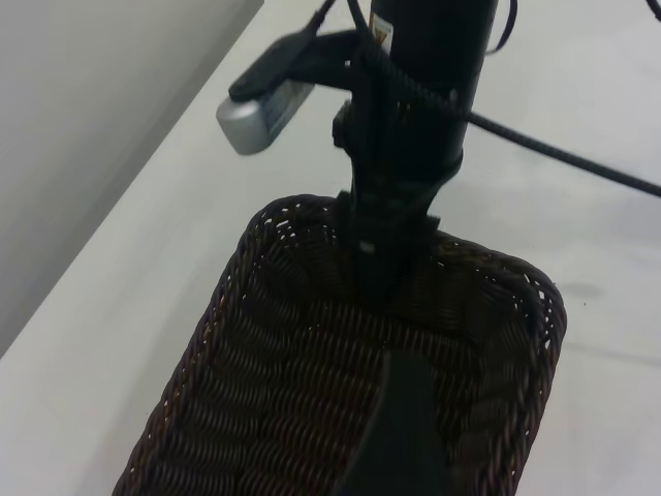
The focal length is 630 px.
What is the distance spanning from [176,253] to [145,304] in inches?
2.26

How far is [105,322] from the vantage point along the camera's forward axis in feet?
1.95

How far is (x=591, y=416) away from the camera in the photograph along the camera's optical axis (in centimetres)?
47.5

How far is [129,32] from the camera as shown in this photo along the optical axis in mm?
699

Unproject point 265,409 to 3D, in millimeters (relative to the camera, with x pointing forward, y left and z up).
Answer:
(478, 54, -116)

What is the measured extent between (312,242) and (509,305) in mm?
151

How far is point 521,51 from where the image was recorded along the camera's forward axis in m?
0.66

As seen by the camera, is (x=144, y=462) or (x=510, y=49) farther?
(x=510, y=49)

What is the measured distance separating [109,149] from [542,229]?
48.4 cm

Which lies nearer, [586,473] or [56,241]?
[586,473]

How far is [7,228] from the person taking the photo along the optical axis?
0.64 metres

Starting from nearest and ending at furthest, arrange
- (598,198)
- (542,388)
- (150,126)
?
1. (542,388)
2. (598,198)
3. (150,126)

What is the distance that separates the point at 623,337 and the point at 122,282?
44.6 centimetres

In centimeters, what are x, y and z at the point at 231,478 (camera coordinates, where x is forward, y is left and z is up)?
(45.1, 7.5, -15.9)

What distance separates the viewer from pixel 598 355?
494 mm

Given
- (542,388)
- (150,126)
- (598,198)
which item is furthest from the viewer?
(150,126)

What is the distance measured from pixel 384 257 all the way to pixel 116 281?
12.38 inches

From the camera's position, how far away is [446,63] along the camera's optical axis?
0.30 m

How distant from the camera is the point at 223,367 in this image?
44.1cm

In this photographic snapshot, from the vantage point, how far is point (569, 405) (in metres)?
0.48

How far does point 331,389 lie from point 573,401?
7.23 inches

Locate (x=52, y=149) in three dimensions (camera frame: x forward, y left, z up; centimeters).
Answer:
(65.7, 29.3, 10.9)

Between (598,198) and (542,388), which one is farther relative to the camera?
(598,198)
